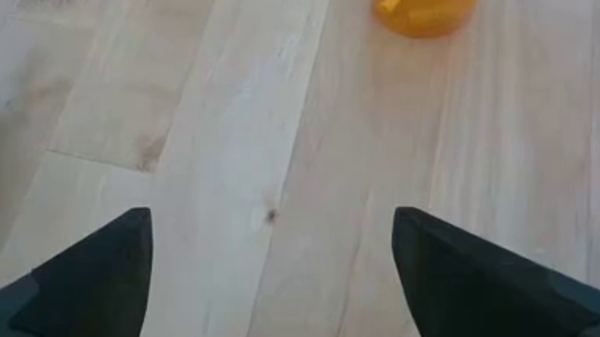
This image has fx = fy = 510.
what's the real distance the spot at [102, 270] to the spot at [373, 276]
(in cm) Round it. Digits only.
11

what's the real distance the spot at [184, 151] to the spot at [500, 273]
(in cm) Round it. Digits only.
13

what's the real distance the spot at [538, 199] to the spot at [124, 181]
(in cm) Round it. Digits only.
14

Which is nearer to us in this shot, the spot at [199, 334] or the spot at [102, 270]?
spot at [102, 270]

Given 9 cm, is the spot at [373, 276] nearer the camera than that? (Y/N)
N

